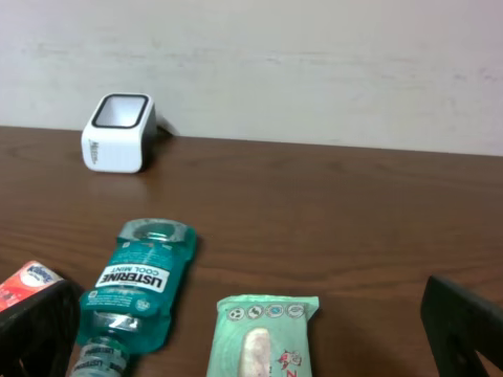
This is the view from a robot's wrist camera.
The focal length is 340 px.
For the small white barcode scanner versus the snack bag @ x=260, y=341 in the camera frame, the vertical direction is up.
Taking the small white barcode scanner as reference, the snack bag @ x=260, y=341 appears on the right side in the photo.
